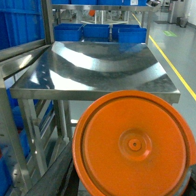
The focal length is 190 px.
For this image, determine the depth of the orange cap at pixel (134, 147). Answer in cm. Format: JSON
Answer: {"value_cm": 7.0}
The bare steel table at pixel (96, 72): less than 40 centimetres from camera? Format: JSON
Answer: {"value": false}
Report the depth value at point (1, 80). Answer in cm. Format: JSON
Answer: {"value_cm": 54.7}
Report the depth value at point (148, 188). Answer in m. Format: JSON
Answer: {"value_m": 0.064}
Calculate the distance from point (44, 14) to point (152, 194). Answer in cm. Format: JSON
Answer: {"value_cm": 111.0}
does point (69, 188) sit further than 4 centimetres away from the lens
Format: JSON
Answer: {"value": true}
